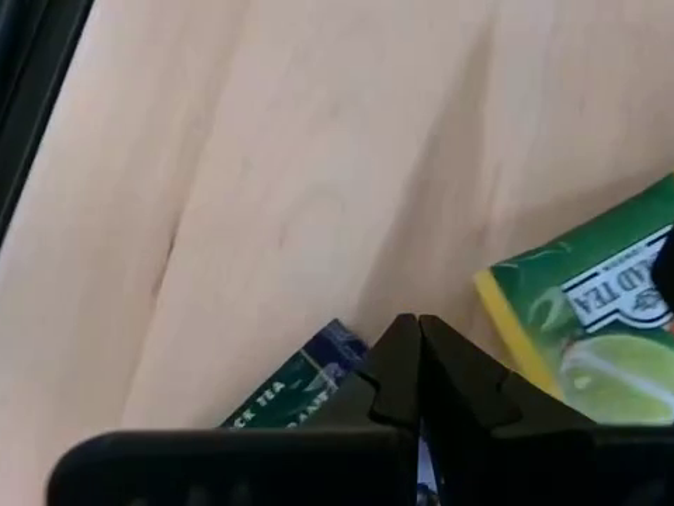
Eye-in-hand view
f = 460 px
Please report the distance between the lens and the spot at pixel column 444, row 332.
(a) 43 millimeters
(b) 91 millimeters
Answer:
(b)
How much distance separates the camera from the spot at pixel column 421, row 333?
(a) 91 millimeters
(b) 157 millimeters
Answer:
(a)
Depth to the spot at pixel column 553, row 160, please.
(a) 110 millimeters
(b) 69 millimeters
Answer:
(a)
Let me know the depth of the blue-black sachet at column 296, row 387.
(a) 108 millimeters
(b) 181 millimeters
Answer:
(a)
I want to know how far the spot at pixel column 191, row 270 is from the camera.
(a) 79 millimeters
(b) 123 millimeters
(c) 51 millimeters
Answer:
(b)
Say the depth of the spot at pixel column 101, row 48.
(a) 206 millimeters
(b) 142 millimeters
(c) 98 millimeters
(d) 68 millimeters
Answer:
(b)
